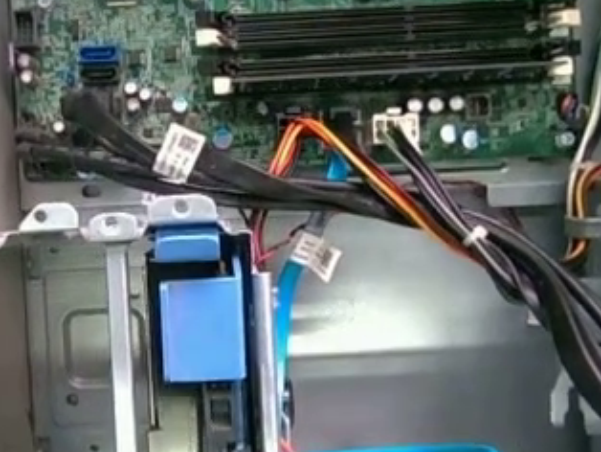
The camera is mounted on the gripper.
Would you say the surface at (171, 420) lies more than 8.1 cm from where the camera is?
yes
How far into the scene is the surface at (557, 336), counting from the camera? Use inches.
The camera is 10 in from the surface at (557, 336).
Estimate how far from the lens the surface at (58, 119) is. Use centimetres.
The surface at (58, 119) sits about 32 cm away.
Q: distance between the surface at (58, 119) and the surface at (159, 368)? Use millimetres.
It's about 165 mm.
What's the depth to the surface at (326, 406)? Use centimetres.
It's roughly 36 cm from the lens.
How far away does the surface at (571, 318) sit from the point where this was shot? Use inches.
Roughly 10 in.
